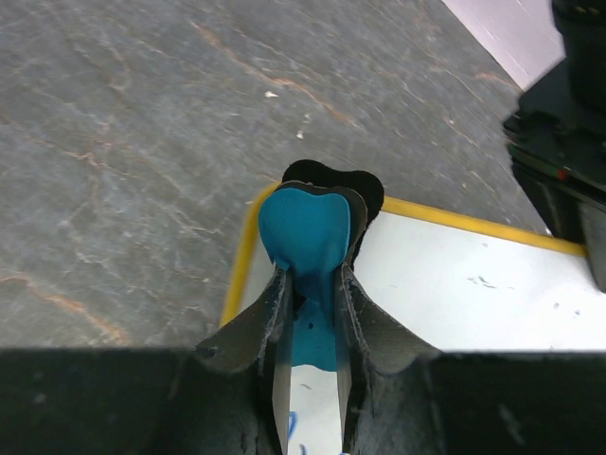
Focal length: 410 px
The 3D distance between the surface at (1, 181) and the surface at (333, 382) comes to 250 mm.
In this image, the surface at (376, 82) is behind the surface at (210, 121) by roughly 85 mm.
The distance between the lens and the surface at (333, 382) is 190 mm.
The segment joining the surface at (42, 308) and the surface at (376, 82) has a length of 357 mm.
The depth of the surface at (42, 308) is 254 mm.
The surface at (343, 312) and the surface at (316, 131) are 298 mm apart.
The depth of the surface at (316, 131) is 378 mm.
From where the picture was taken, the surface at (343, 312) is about 101 mm away.
